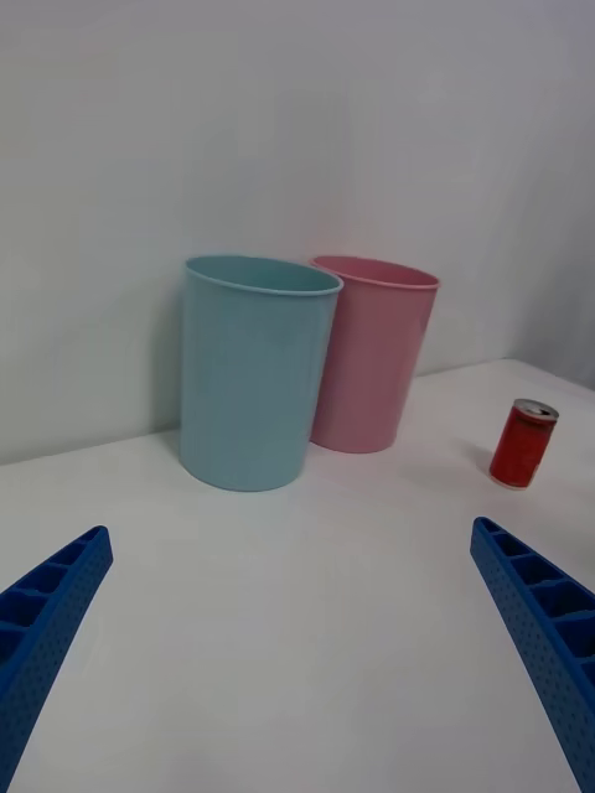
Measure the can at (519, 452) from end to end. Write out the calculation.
Actual size ~ 10.9 cm
Edge pixels: (506, 486), (539, 402)
Size in the image = sqrt((539 - 506)**2 + (486 - 402)**2) = 90 px
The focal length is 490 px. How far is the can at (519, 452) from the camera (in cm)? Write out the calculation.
Depth = focal length * actual size / size in the image = 490 * 10.9 / 90 = 59.3 cm
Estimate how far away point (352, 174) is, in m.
0.629
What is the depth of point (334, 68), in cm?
55.9
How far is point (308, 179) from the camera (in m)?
0.592
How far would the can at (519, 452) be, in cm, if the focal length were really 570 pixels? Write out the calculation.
Depth = focal length * actual size / size in the image = 570 * 10.9 / 90 = 69.0 cm
